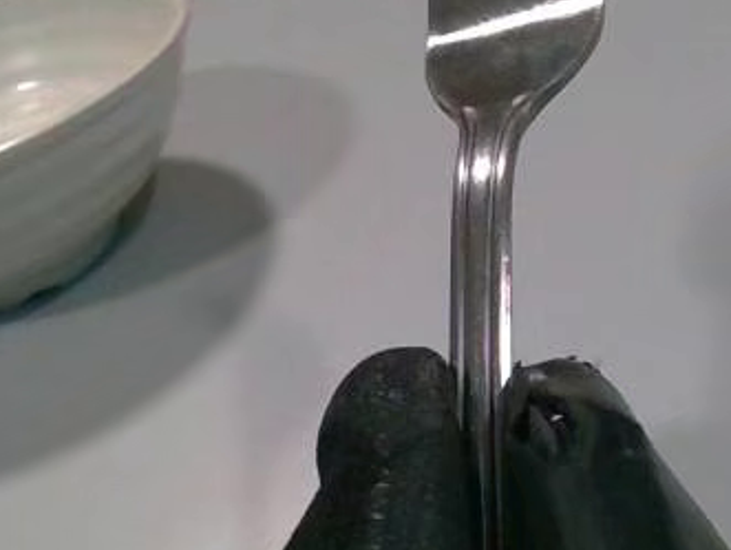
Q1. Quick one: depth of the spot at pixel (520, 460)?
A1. 79 millimetres

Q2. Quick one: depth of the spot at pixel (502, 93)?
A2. 120 millimetres

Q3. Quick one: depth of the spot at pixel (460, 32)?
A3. 127 millimetres

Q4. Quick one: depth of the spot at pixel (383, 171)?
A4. 295 millimetres

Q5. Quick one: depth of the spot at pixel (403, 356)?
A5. 95 millimetres

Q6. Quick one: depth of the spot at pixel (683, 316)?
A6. 208 millimetres

